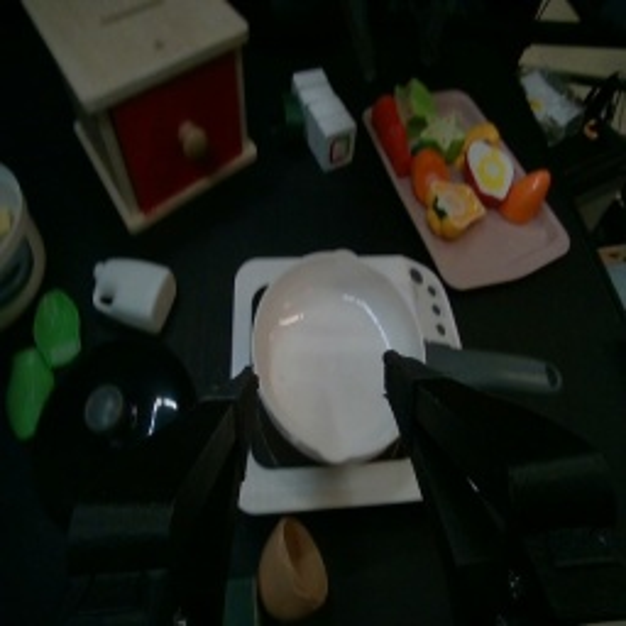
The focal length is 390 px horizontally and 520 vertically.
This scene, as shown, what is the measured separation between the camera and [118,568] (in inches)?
2.69

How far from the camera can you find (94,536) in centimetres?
6.8

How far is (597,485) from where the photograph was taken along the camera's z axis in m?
0.072

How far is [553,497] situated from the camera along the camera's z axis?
0.236ft

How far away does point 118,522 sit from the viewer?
69mm
